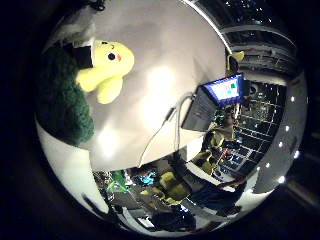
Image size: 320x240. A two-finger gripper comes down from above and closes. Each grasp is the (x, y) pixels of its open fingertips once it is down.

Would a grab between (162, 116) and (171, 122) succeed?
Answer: Yes

